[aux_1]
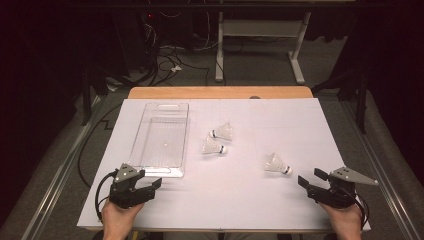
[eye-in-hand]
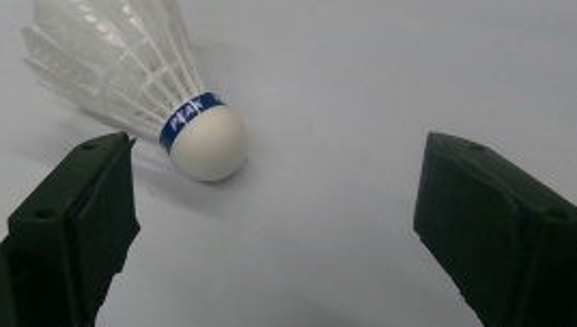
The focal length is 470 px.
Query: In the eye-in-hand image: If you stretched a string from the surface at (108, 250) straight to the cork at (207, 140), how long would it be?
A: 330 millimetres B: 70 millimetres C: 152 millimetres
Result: B
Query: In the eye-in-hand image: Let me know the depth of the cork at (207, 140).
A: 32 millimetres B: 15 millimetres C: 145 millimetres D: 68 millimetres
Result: C
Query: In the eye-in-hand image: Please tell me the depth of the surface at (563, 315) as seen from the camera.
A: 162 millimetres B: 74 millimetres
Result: B
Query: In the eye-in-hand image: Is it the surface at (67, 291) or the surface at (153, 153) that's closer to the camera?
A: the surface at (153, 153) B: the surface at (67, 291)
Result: B
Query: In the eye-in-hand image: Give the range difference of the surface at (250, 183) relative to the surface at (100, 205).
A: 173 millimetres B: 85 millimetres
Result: B
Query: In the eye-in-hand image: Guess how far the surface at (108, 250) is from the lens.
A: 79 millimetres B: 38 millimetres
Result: A
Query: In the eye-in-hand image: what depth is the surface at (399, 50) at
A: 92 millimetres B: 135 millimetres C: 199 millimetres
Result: C
